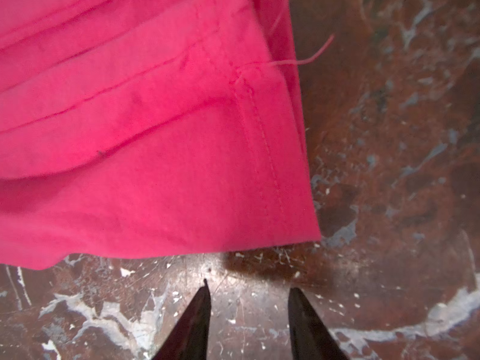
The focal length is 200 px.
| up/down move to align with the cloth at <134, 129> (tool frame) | up 0.07 m |
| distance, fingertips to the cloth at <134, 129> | 0.09 m |
